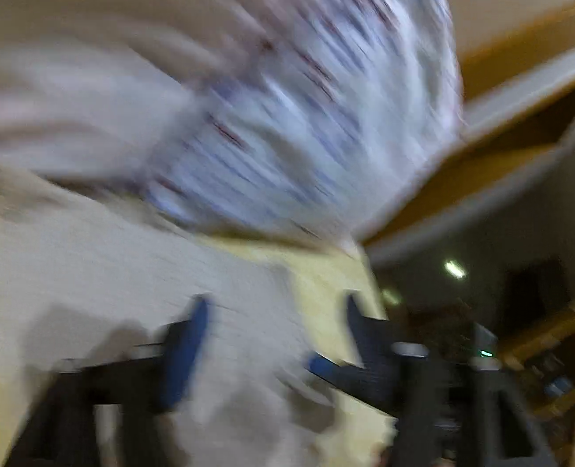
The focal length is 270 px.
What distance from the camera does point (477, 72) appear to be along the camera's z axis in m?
0.355

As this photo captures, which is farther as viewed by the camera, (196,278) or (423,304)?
(423,304)

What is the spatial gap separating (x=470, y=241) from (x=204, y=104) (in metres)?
3.235

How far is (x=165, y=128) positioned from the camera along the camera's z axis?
16.3 centimetres

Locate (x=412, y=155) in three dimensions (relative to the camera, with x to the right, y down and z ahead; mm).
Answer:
(155, -96, 303)

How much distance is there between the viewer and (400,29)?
0.179 metres

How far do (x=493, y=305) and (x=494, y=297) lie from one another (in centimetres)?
9.1

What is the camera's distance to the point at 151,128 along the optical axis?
15.2 centimetres

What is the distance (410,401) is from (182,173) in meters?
0.205

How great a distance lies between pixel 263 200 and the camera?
0.241m

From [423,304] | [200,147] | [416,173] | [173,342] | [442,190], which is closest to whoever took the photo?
[173,342]

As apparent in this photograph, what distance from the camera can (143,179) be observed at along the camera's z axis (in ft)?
0.613

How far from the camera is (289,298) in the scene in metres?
0.307

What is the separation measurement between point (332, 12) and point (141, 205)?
0.209 metres

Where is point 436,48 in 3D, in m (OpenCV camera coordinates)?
(0.161, -0.195, 0.208)

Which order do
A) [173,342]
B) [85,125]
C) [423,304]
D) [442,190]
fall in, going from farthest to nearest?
[423,304] > [442,190] > [85,125] > [173,342]

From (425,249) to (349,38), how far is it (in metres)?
3.208

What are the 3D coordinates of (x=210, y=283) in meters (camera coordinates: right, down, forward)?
(-0.063, 0.041, 0.217)

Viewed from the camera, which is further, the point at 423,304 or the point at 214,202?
the point at 423,304

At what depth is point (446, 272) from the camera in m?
2.809

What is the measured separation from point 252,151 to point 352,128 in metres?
0.091

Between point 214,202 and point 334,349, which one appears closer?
point 214,202

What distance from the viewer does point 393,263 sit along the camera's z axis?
316.7 cm
